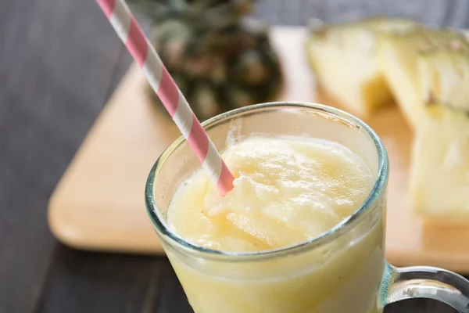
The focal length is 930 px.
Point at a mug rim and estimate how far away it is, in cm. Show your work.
Location: (283, 250)
Endpoints: (152, 221), (386, 160)
Span in pixels = √((386 − 152)² + (221 − 160)²) = 242 px
True span ≈ 8.0 cm
Depth = focal length × true span / span in pixels = 930 × 8.0 / 242 = 30.7 cm
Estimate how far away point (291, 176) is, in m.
0.329
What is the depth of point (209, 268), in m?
0.305
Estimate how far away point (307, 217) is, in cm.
31.0
